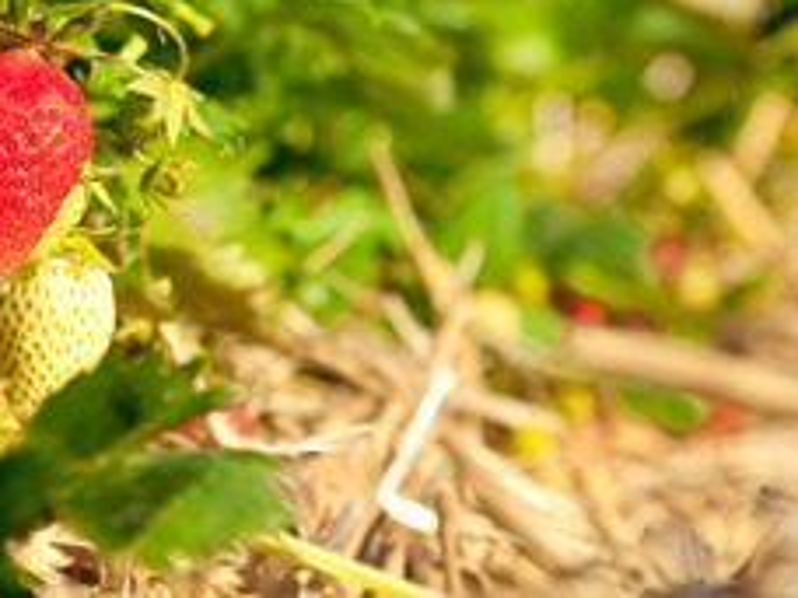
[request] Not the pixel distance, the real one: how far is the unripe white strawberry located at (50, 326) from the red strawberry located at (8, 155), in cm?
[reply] 3.8cm
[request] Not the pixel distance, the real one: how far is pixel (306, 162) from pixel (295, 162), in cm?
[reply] 0.4cm
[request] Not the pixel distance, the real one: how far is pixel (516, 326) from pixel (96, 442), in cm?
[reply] 32.9cm
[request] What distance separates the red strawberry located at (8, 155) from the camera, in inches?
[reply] 21.6in
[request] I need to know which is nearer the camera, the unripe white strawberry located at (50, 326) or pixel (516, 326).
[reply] the unripe white strawberry located at (50, 326)
